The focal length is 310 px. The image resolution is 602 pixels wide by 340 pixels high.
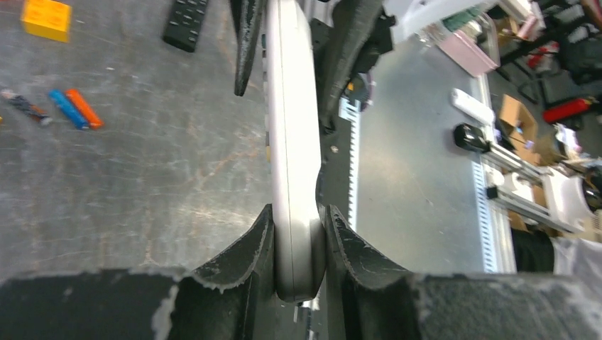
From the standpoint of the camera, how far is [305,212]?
114 mm

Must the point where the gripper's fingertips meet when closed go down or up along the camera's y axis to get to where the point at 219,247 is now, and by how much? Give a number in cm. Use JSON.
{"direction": "down", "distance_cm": 6.7}

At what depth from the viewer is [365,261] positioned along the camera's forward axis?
0.079 meters

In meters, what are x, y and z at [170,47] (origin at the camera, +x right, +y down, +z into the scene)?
(-0.166, -0.152, 0.373)

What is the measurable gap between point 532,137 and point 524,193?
6.503 ft

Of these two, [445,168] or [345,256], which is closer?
[345,256]

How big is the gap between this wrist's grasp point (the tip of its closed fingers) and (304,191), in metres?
0.034

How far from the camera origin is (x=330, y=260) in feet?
0.263

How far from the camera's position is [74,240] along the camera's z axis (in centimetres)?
27.3

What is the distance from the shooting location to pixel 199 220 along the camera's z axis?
0.337m

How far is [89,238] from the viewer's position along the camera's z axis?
27.9 centimetres

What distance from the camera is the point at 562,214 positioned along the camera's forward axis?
0.763m

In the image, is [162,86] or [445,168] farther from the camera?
[445,168]

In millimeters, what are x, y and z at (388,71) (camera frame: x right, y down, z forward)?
(165, -197, 609)

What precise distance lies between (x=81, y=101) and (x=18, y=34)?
0.278 feet

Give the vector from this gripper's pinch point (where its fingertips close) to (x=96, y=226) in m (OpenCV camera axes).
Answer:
(-0.194, 0.033, 0.135)

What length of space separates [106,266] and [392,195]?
1.332 ft

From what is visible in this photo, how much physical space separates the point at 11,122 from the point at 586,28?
3.958 meters

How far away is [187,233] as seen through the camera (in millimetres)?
327

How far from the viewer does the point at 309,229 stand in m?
0.105

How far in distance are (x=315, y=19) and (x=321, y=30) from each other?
0.087 feet

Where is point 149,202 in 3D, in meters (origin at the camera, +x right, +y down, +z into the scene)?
(-0.162, 0.032, 0.315)

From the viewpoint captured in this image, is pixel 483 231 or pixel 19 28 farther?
pixel 483 231

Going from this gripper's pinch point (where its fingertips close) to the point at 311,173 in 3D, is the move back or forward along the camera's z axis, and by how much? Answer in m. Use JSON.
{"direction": "back", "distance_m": 0.029}

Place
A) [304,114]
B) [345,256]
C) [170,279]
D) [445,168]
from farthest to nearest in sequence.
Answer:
[445,168], [304,114], [345,256], [170,279]

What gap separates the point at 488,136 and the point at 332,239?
2.543 ft

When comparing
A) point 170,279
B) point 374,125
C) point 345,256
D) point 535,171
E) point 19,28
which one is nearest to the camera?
point 170,279
